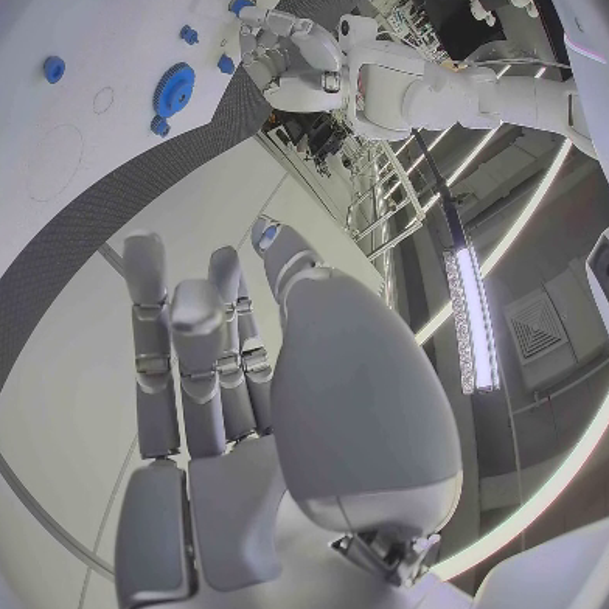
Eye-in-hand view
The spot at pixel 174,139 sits 297 millimeters from the camera.
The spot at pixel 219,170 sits 1179 millimeters from the camera.
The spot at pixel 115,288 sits 899 millimeters from the camera.
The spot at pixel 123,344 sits 949 millimeters from the camera.
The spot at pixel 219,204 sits 1242 millimeters from the camera.
